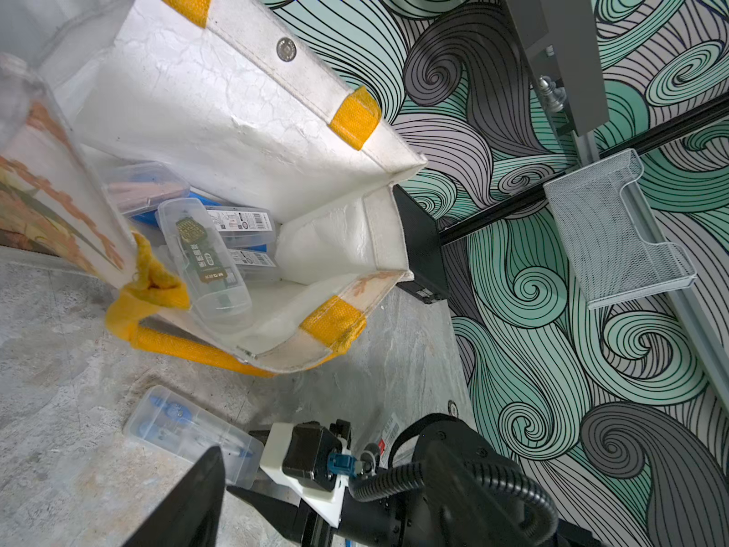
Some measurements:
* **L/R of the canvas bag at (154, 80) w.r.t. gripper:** left
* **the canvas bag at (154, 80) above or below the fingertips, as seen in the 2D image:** above
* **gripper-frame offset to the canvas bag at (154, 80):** 11.0 cm to the left / 10.6 cm up / 16.7 cm forward
